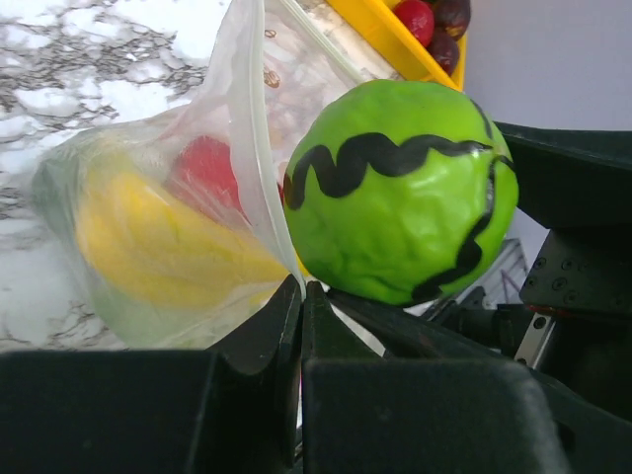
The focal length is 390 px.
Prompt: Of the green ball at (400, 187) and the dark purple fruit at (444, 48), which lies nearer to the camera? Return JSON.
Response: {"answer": "green ball"}

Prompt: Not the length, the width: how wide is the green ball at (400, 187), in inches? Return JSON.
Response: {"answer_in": 2.9}

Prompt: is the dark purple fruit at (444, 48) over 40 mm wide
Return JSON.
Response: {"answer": true}

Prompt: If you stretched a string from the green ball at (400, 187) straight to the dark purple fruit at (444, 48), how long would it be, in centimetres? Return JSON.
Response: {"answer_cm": 59.8}

